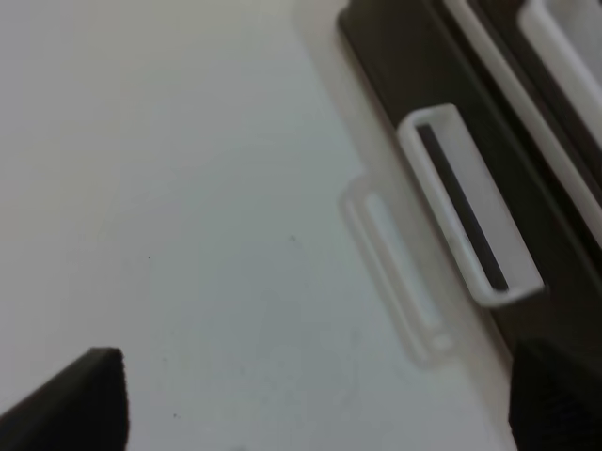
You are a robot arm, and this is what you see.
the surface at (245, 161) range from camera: 33.7 cm.
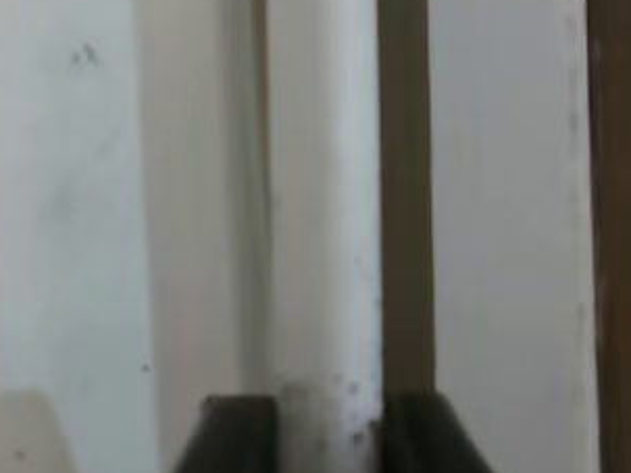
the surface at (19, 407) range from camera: 15.4 cm.
